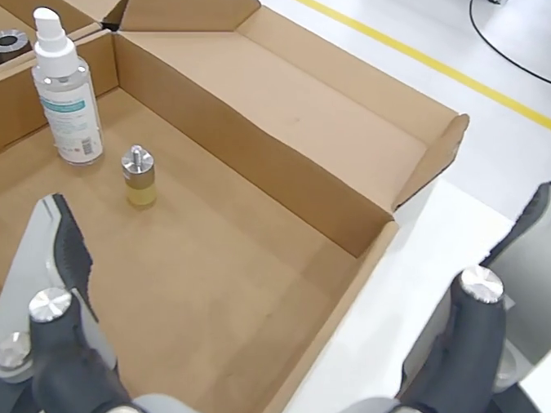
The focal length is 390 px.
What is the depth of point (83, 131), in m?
0.329
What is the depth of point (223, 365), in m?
0.272
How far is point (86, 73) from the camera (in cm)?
30.5
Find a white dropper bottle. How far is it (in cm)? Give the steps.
Location: (59, 73)
Endpoints: (39, 93), (91, 76)
Apparent size = √((91 - 39)² + (93 - 76)²) = 55 px
Real size ≈ 4.0 cm
Depth = focal length × real size / apparent size = 390 × 4.0 / 55 = 28.4 cm
